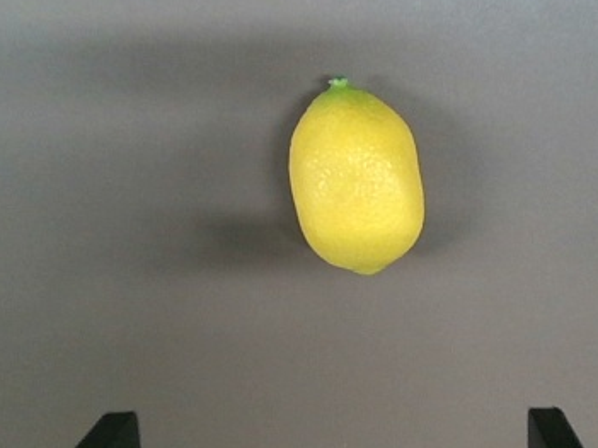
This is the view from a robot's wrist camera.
nearer item, the spot at pixel 440,302 vs the lemon at 356,179: The lemon at 356,179
depth at the spot at pixel 506,28: 0.304 m
closer one (the spot at pixel 379,133, the spot at pixel 164,390): The spot at pixel 379,133
estimated 3D distance, the lemon at 356,179 to the spot at pixel 164,390: 0.193 m
camera range to the spot at pixel 48,191: 0.364 m
measured distance the spot at pixel 225,271 to the spot at pixel 379,133: 0.130 m
